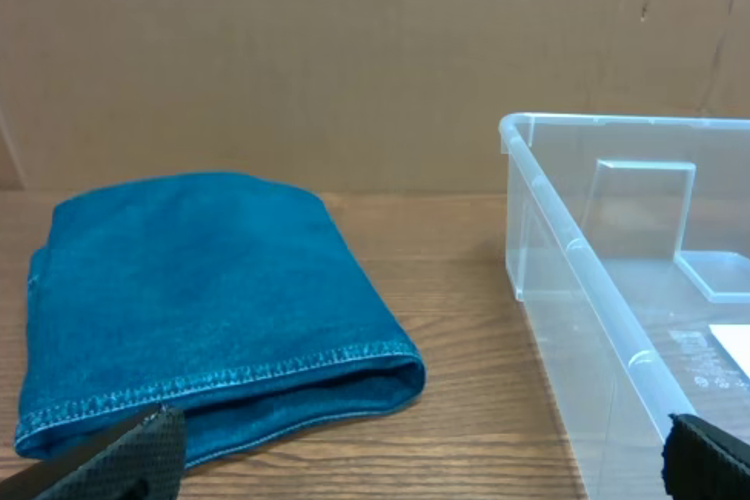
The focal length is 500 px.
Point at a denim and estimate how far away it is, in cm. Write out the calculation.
Position in the image: (208, 310)
Edges: (28, 310), (400, 328)
Size in pixels = sqrt((400 - 28)^2 + (328 - 310)^2) = 372 px
Real size ≈ 24.3 cm
Distance = focal length * real size / size in pixels = 500 * 24.3 / 372 = 32.7 cm
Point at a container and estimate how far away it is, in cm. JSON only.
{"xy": [695, 225], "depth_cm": 48.2}
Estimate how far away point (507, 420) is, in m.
0.316
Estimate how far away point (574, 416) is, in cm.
27.9
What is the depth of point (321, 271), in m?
0.365
